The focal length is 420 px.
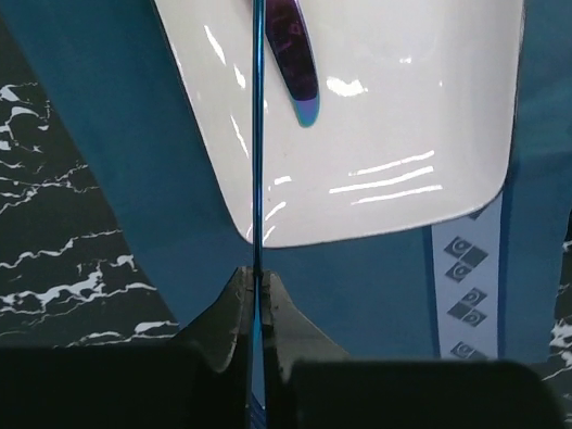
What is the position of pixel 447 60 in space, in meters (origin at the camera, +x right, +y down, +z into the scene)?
(0.078, -0.074, 0.210)

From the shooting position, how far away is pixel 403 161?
0.24 meters

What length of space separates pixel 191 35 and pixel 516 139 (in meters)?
0.19

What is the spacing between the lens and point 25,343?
1.135 feet

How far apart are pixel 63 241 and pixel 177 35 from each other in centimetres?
17.5

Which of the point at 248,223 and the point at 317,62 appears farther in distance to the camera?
the point at 248,223

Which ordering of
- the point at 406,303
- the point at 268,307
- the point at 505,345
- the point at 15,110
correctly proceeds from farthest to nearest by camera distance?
the point at 505,345 → the point at 406,303 → the point at 15,110 → the point at 268,307

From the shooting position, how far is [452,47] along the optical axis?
0.676 ft

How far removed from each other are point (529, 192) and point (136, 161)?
0.800ft

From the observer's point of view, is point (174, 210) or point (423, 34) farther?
point (174, 210)

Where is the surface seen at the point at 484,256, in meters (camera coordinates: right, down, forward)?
(0.138, 0.030, 0.299)

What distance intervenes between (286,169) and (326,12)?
0.08 metres

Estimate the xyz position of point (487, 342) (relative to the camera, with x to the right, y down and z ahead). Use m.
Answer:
(0.164, 0.104, 0.346)

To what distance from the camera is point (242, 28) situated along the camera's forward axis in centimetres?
20.4

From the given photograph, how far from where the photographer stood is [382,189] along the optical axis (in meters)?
0.24

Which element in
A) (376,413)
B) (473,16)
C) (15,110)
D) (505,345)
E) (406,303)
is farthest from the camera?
(505,345)

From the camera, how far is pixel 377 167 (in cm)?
24.1

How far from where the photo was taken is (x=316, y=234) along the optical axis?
250 mm

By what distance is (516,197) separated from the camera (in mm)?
273

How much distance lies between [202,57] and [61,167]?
12.3 centimetres

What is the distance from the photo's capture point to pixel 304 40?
0.664ft

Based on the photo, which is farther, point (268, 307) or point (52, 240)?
point (52, 240)

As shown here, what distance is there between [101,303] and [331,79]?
24.0 cm
